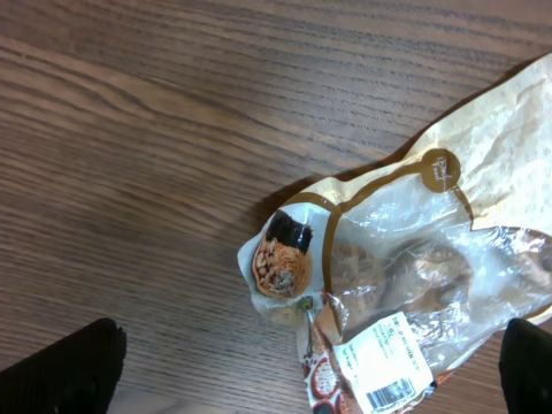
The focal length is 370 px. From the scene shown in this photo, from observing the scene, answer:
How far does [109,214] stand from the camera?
0.195 meters

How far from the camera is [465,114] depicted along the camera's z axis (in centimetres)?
18.8

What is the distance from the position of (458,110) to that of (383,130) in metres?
0.041

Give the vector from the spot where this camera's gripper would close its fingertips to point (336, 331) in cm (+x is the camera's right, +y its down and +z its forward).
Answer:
(2.3, 2.7, 8.4)

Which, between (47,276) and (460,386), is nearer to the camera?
(47,276)

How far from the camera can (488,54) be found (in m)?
0.190

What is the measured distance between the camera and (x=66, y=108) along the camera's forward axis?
187 millimetres

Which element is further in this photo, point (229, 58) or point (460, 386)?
point (460, 386)

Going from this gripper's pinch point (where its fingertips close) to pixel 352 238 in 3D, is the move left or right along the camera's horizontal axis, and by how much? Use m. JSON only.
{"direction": "right", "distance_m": 0.032}

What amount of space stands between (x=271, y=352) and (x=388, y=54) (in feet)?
0.567

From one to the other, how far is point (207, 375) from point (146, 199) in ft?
0.337

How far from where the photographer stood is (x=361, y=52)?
18.8cm

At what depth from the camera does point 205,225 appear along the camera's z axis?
198 millimetres

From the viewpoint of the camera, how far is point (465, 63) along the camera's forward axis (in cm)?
19.0

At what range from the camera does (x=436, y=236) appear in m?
0.189

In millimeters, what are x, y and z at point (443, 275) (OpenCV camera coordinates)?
(85, 35, 184)

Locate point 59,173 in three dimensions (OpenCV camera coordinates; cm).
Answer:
(-10.6, -1.7, 19.1)

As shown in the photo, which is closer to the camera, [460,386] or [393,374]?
[393,374]

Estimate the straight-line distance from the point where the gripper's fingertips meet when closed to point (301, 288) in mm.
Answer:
81

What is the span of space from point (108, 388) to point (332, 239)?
11.3cm

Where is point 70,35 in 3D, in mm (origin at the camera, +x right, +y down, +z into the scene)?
(-96, -81, 182)

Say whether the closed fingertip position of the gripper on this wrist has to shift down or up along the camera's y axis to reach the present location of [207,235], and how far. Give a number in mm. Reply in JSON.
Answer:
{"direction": "up", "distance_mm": 19}

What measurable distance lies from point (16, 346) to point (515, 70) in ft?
0.995

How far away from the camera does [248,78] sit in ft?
0.617

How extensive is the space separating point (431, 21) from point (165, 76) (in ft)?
0.454
